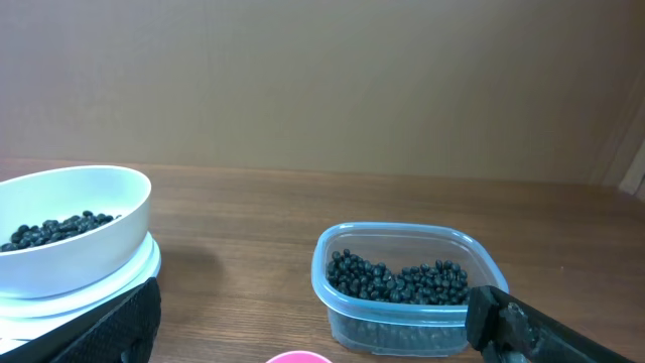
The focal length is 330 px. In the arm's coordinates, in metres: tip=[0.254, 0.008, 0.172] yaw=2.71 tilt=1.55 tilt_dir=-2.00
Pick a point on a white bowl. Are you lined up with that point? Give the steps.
White bowl: pixel (45, 270)
Going straight down, the gripper lands: below the image
Gap right in the image ≈ -0.212 m
Gap up in the image ≈ 0.126 m
Image right, in the arm's axes = (cos(yaw), sin(yaw)) = (cos(2.71), sin(2.71)) = (-0.908, 0.418)
Image up, in the arm's axes = (-sin(yaw), cos(yaw)) = (-0.418, -0.908)
Move = gap right * image right + gap up * image up = -0.212 * (-0.908, 0.418) + 0.126 * (-0.418, -0.908) = (0.140, -0.203) m
Goal = tip + move = (0.254, 0.008) + (0.140, -0.203) = (0.394, -0.195) m
Distance to move = sqrt(0.140^2 + (-0.203)^2) = 0.247 m
Lined up (within 0.02 m)? 0.247 >= 0.02, so no
